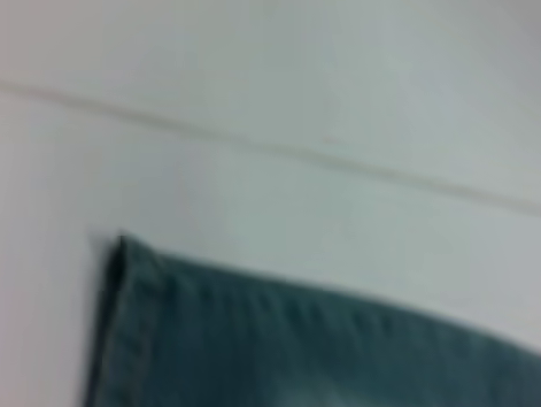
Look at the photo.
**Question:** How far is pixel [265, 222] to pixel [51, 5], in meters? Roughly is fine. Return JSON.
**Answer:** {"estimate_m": 0.17}

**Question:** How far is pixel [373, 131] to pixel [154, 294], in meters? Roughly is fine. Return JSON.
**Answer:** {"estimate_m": 0.25}

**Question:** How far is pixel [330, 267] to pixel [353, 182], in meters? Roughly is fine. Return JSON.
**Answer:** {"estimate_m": 0.08}

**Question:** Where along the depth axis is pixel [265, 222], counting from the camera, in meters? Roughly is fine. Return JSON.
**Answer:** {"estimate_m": 0.39}

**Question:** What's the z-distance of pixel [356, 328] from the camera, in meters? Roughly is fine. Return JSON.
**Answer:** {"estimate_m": 0.38}

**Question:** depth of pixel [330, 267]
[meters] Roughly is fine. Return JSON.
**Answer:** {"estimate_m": 0.40}

